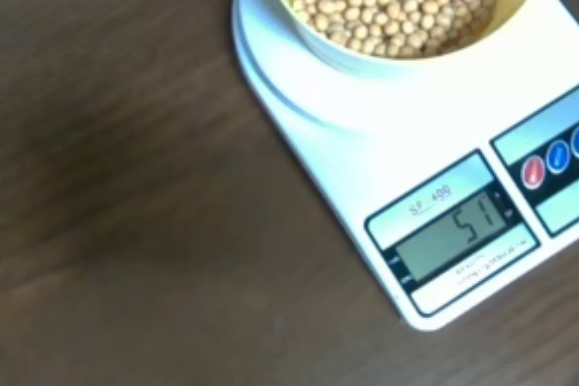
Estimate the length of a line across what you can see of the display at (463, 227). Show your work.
Physical span ≈ 5.2 cm
Edges: (406, 264), (496, 207)
Span in pixels = sqrt((496 - 406)^2 + (264 - 207)^2) = 107 px
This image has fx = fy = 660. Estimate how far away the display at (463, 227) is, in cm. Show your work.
Distance = focal length * physical span / span in pixels = 660 * 5.2 / 107 = 32.1 cm
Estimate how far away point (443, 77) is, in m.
0.314
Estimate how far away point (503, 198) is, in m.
0.311
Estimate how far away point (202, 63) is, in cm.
35.1
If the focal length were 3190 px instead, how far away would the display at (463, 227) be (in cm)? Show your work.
Distance = focal length * physical span / span in pixels = 3190 * 5.2 / 107 = 155.0 cm
